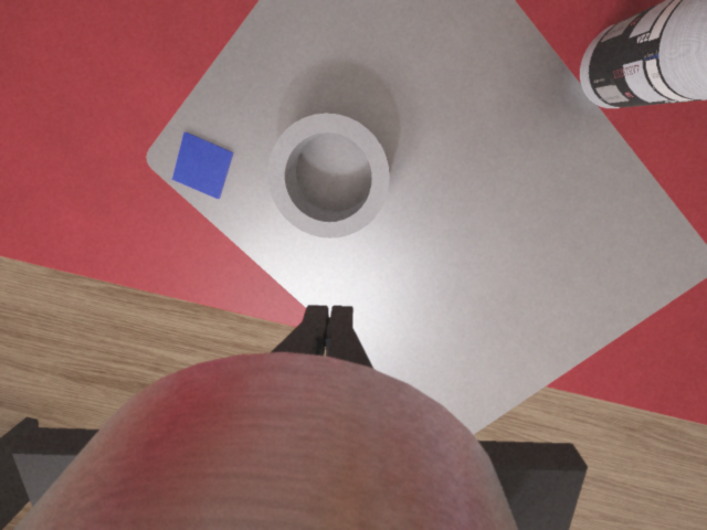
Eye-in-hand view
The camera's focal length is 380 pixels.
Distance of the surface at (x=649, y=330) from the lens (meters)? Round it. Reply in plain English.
0.41 meters from the camera.

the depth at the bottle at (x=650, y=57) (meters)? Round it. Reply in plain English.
0.25 meters.

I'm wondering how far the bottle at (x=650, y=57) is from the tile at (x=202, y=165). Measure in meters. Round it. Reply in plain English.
Around 0.37 meters, point to point.

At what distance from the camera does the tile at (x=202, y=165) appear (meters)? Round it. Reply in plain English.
About 0.38 meters from the camera.

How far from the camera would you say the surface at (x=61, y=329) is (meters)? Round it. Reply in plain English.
1.34 meters, roughly.

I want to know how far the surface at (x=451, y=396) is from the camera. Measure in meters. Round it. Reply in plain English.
The surface at (x=451, y=396) sits about 0.45 meters away.

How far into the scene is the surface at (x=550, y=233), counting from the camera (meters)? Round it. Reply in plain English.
The camera is 0.38 meters from the surface at (x=550, y=233).

